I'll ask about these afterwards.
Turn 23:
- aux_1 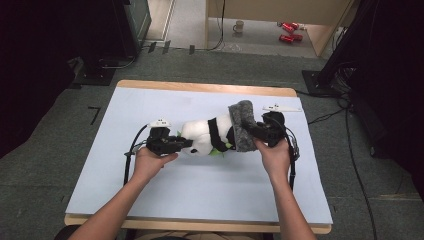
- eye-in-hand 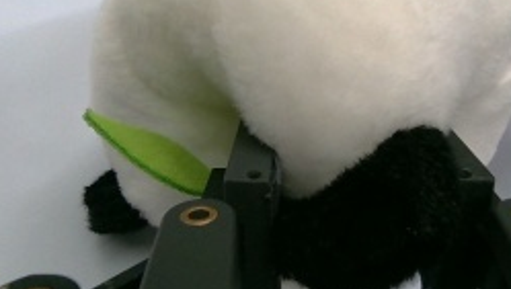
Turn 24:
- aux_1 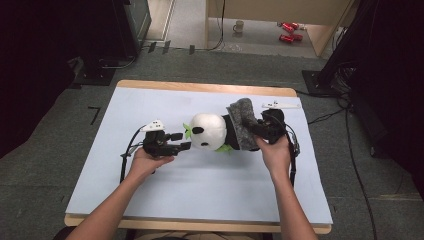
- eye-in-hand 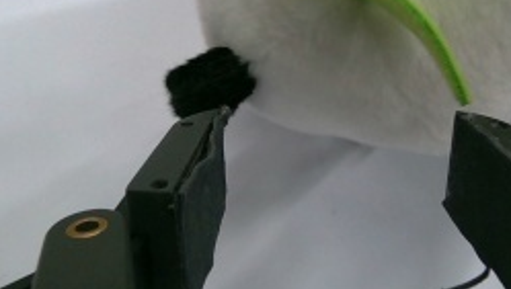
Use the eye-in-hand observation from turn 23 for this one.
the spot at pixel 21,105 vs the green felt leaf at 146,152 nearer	green felt leaf at 146,152
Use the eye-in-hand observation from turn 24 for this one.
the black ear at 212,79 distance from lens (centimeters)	14.0
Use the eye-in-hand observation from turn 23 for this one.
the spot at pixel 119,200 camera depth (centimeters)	15.7
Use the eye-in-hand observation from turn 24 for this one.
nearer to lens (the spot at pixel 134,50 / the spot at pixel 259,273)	spot at pixel 259,273
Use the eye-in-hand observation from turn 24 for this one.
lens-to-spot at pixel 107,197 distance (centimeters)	16.8
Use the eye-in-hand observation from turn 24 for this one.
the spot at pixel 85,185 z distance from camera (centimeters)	16.8
